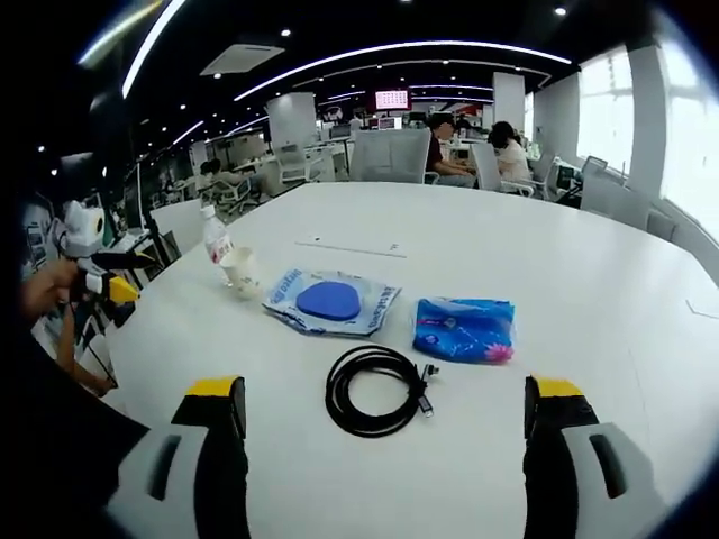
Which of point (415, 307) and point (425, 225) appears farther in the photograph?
point (425, 225)

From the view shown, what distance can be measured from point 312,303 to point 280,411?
0.190 metres

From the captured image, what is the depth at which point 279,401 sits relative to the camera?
25.1 cm

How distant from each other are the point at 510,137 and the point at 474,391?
7.820ft

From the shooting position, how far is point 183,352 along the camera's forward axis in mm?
305

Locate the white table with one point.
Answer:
(629, 303)

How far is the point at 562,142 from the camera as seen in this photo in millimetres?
2733

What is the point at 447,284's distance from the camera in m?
0.415

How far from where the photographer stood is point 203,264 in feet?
1.848

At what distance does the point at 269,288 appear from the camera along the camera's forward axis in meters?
0.446

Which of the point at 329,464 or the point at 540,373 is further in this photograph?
the point at 540,373

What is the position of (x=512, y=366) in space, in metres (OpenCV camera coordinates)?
(0.180, 0.123, 0.266)

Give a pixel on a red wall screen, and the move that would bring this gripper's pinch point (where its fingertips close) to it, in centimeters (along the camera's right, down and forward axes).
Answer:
[392,99], offset (17.7, -243.5, 245.4)

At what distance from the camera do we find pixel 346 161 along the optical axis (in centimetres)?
373.5

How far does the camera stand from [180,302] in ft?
1.383

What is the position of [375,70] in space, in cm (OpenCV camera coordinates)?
(-7.0, -480.3, 403.8)

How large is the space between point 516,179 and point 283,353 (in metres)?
2.327

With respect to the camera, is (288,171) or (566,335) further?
(288,171)

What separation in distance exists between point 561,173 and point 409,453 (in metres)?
2.958
